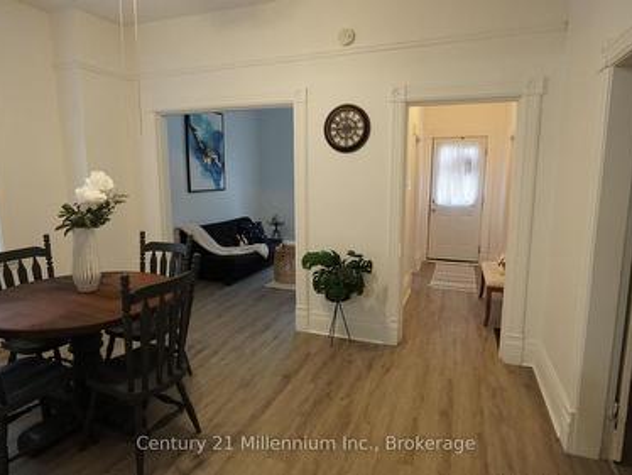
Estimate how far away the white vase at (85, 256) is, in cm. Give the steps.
Endpoints: (85, 228), (87, 292)
Physical size ≈ 37.2 cm
Apparent size = √((87 - 85)² + (292 - 228)²) = 64 px
Focal length ≈ 420 px
Distance from the camera = focal length × physical size / apparent size = 420 × 37.2 / 64 = 244.1 cm
